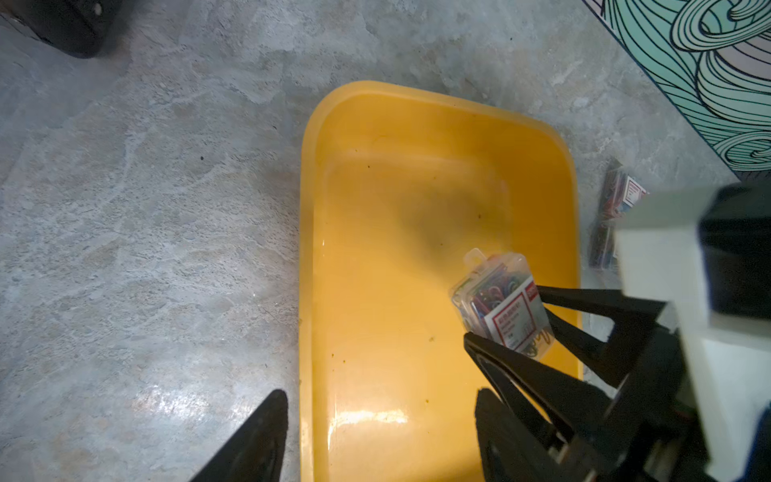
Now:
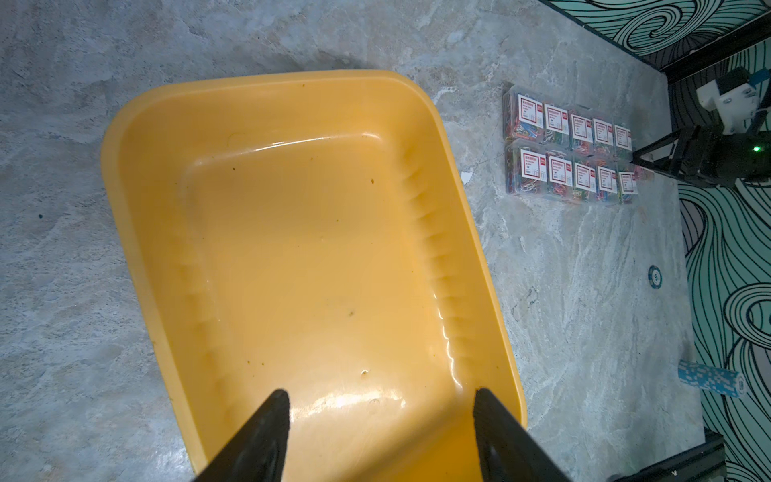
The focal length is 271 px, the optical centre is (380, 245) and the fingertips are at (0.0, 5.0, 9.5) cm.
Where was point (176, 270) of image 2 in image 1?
[311, 248]
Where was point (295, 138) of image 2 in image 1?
[428, 155]
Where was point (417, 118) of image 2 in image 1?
[549, 174]
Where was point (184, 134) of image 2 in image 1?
[350, 125]
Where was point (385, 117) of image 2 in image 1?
[518, 163]
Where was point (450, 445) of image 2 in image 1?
out of view
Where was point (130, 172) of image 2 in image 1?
[314, 149]
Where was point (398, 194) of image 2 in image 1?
[502, 236]
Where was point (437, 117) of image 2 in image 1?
[574, 180]
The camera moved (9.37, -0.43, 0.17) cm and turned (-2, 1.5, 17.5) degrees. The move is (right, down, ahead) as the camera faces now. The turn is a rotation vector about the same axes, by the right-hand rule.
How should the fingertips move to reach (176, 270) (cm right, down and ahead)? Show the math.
In image 1: (311, 248)
Lens distortion: small
Without the rotation = (311, 248) rotated by (2, -1.5, -17.5) degrees = (306, 260)
Disparity in x = 306 - 176 = 130 px
Pixels from centre = 306 - 380 = -74 px
Depth = (focal length * move right - pixels from centre * move ahead) / disparity = (271 * 9.37 - (-74) * 0.17) / 130 = (2539.27 - (-12.58)) / 130 = 2551.85 / 130 = 19.6 cm
Right of the camera: about -14.9 cm
Down from the camera: about 1.7 cm
From the fingertips = (right, down, depth) - fingertips = (-14.9, 1.7, 19.6) - (0.0, 5.0, 9.5) = (-14.9, -3.3, 10.1) cm
Would closing now pinch that exact spot? no
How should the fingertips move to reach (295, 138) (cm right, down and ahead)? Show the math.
In image 1: (428, 155)
Lens distortion: small
Without the rotation = (428, 155) rotated by (2, -1.5, -17.5) degrees = (390, 135)
Disparity in x = 390 - 295 = 95 px
Pixels from centre = 390 - 380 = 10 px
Depth = (focal length * move right - pixels from centre * move ahead) / disparity = (271 * 9.37 - 10 * 0.17) / 95 = (2539.27 - 1.7) / 95 = 2537.57 / 95 = 26.7 cm
Right of the camera: about -8.4 cm
Down from the camera: about -10.0 cm
From the fingertips = (right, down, depth) - fingertips = (-8.4, -10.0, 26.7) - (0.0, 5.0, 9.5) = (-8.4, -15.0, 17.2) cm
Would closing now pinch that exact spot? no
